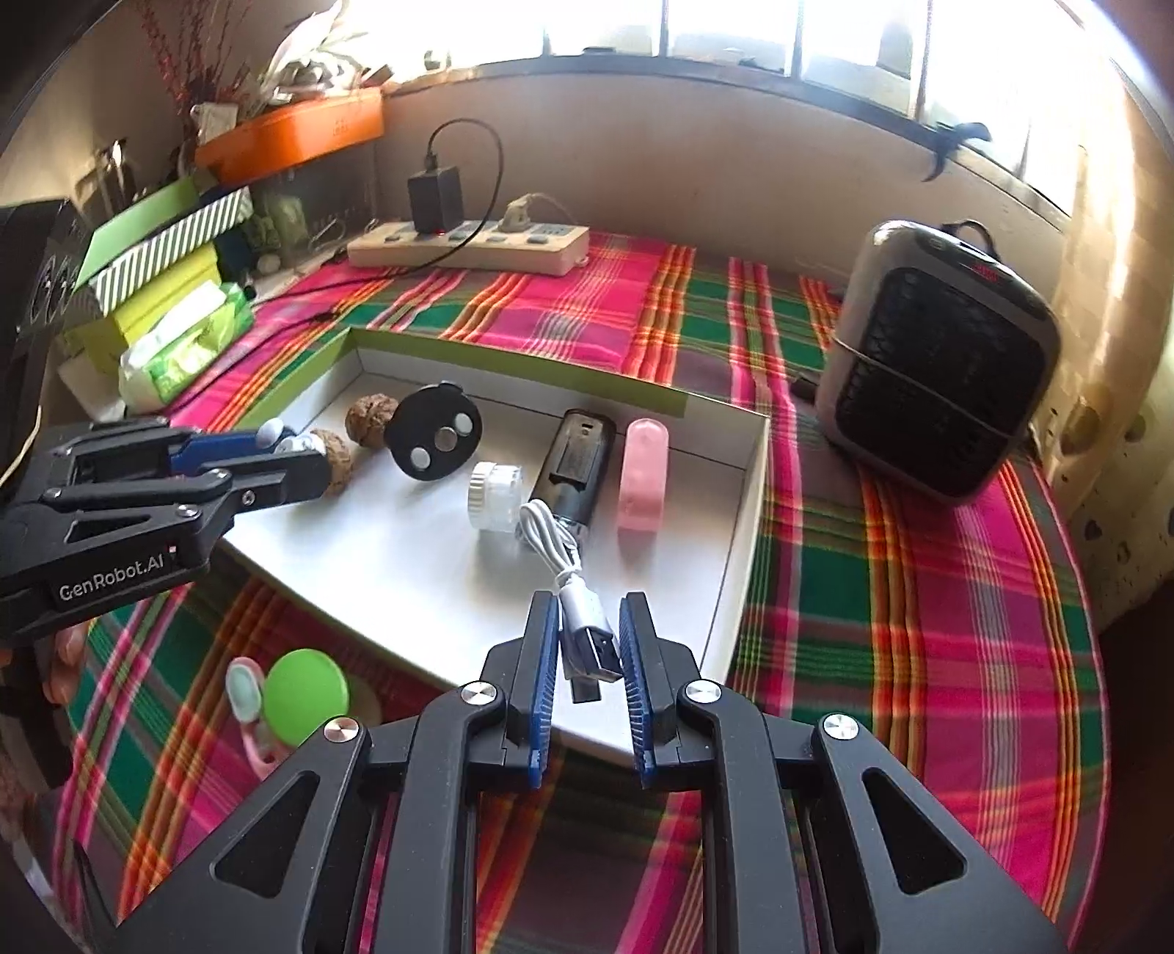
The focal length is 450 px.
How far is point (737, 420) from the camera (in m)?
0.189
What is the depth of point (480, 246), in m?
0.349
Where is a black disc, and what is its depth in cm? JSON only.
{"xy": [436, 434], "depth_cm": 19.5}
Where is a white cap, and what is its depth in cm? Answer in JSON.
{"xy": [497, 496], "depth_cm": 16.6}
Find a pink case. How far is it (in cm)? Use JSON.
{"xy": [643, 474], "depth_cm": 17.5}
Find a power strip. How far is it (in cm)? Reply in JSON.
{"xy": [475, 250], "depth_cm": 35.3}
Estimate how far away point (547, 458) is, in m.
0.183
